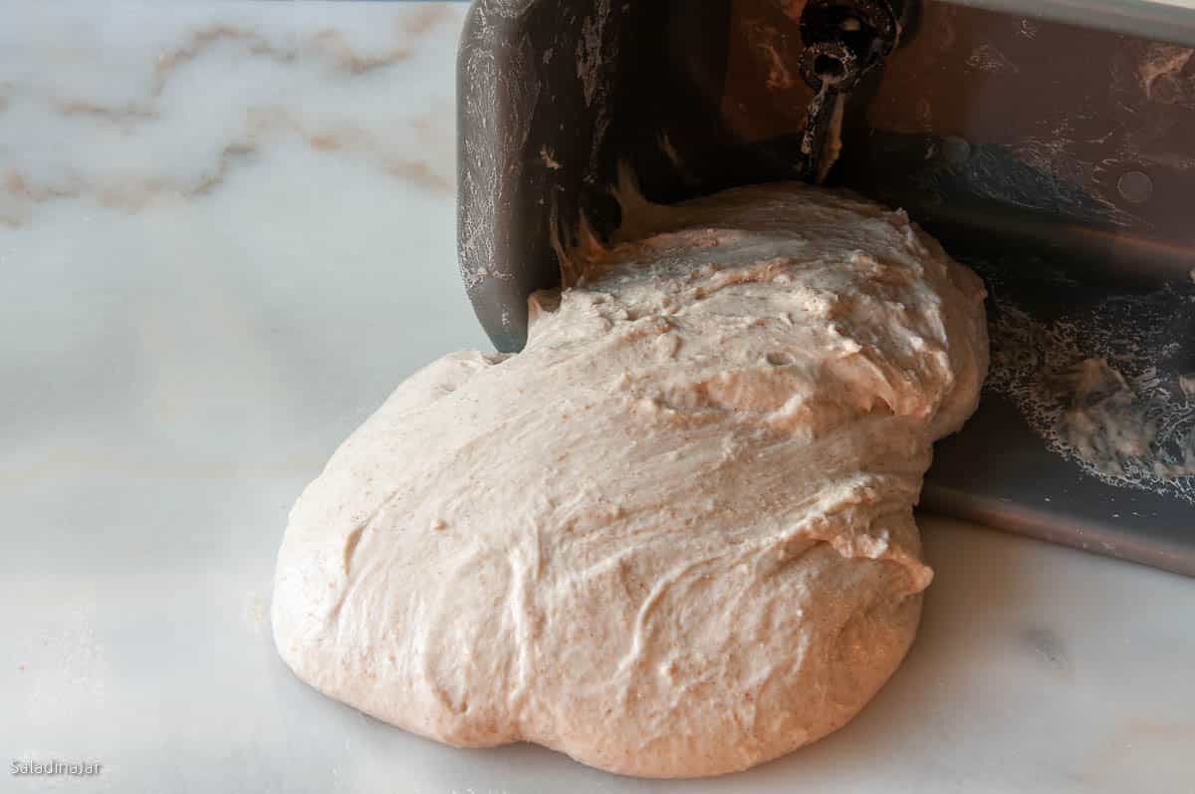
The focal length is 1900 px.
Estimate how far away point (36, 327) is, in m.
0.575
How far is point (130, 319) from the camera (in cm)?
57.7
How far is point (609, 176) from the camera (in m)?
0.542
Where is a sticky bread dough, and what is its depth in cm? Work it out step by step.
Location: (650, 496)
Edge pixels: (325, 692), (980, 296)
Size in pixels = sqrt((980 - 325)**2 + (692 - 296)**2) = 765 px
Real size ~ 18.5 cm
Depth = focal length * real size / size in pixels = 1900 * 18.5 / 765 = 45.9 cm
